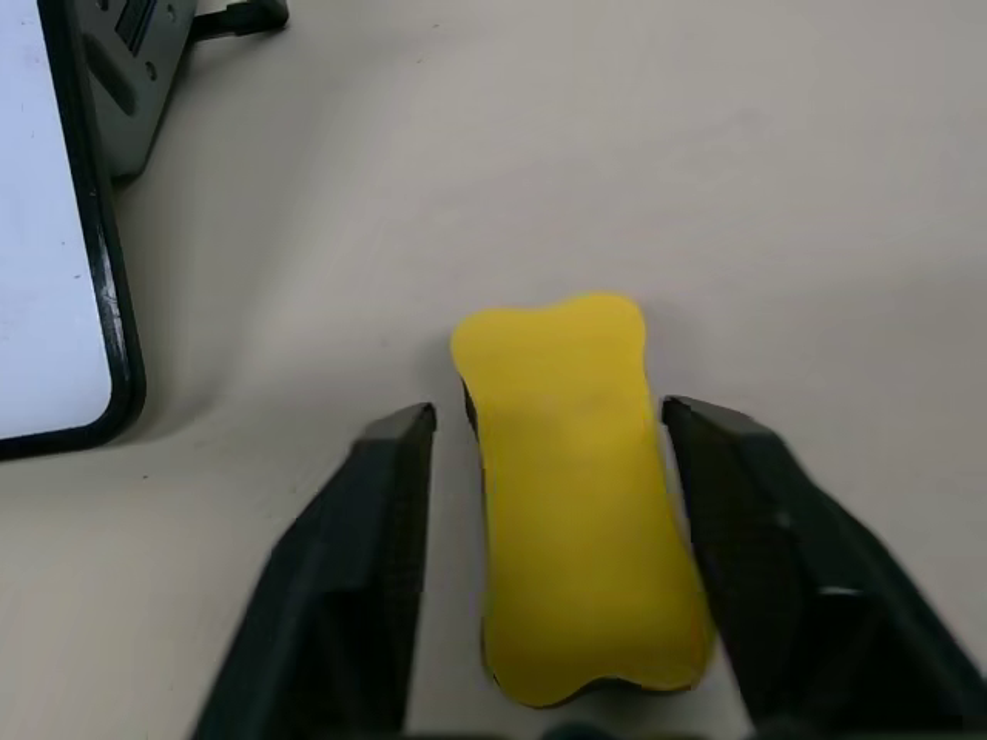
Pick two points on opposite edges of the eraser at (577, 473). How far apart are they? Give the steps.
Real size ≈ 6.6 cm
Endpoints: (556, 304), (603, 680)
Size in pixels = √((603 - 556)² + (680 - 304)²) = 379 px
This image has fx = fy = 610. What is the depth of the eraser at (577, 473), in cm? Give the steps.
Distance from the camera = focal length · real size / size in pixels = 610 · 6.6 / 379 = 10.6 cm
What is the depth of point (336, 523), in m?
0.068
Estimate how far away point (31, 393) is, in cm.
12.2
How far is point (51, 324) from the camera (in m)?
0.123
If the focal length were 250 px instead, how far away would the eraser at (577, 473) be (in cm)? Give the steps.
Distance from the camera = focal length · real size / size in pixels = 250 · 6.6 / 379 = 4.4 cm
